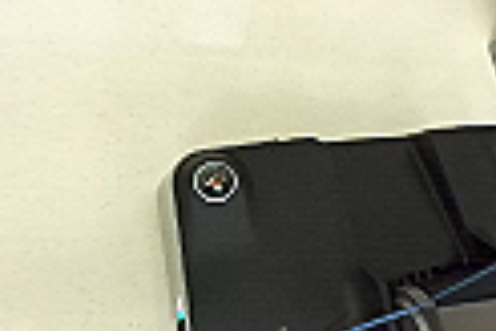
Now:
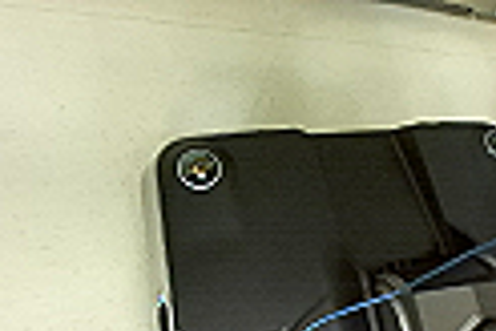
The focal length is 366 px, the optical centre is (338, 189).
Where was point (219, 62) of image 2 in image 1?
[233, 73]
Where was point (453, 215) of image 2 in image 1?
[475, 223]
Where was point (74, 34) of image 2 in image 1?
[92, 51]
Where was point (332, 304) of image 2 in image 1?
[350, 320]
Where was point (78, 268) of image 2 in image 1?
[98, 282]
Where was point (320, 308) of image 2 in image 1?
[339, 324]
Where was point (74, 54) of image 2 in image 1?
[92, 70]
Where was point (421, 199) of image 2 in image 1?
[440, 207]
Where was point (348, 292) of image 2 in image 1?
[368, 307]
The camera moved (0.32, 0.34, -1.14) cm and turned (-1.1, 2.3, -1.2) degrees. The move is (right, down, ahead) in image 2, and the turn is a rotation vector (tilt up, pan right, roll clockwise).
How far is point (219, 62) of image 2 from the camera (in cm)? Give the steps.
In image 1: (233, 73)
Lens distortion: small
Without the rotation = (233, 73) rotated by (1.1, -2.3, 1.2) degrees = (219, 61)
Disparity in y = 61 - 62 = -1 px, too small to triangulate
Depth ≈ 84.1 cm
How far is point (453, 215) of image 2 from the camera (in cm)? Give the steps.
In image 1: (475, 223)
Lens distortion: small
Without the rotation = (475, 223) rotated by (1.1, -2.3, 1.2) degrees = (458, 218)
Disparity in x = 458 - 453 = 5 px, too small to triangulate
Depth ≈ 60.1 cm
